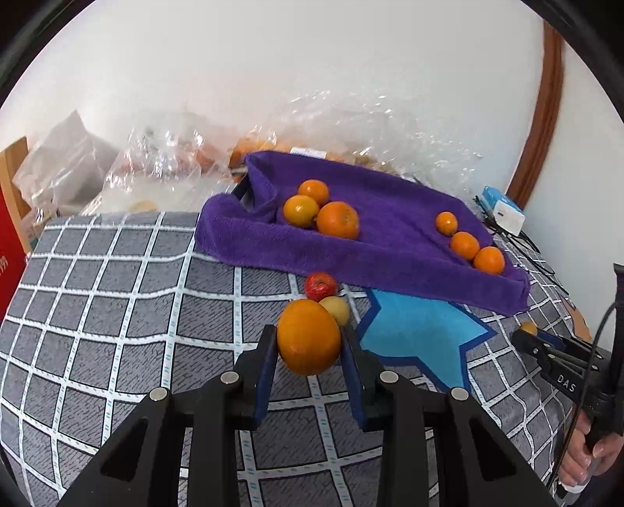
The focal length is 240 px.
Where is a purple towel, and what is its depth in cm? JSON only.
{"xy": [401, 254], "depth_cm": 17.6}
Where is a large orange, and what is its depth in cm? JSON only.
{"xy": [308, 333], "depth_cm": 10.3}
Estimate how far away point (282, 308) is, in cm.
16.6
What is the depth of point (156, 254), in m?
0.176
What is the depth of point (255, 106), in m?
0.370
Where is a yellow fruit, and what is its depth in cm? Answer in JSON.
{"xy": [334, 305], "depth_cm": 15.3}
